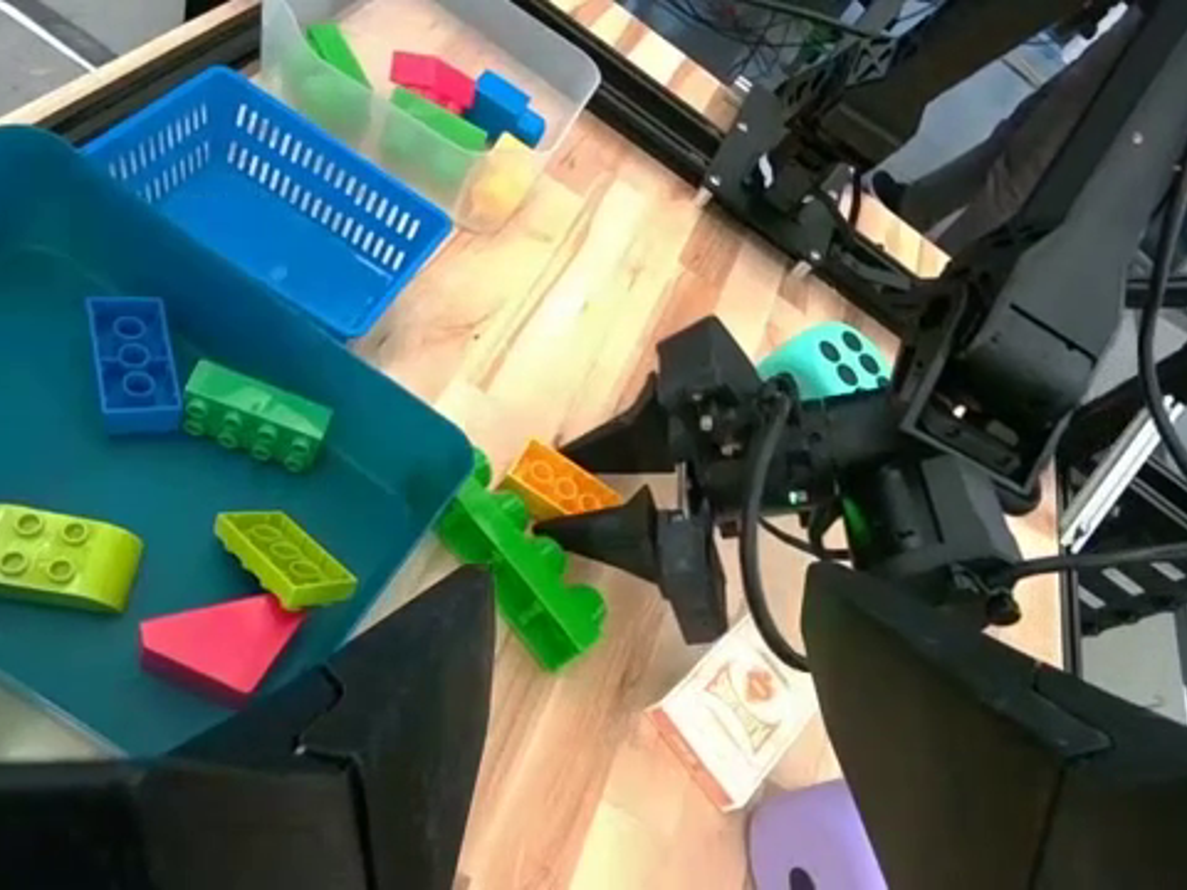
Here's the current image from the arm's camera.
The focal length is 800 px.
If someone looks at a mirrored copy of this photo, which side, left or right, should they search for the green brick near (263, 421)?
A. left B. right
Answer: B. right
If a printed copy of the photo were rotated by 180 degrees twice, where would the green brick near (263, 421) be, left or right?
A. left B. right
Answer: A. left
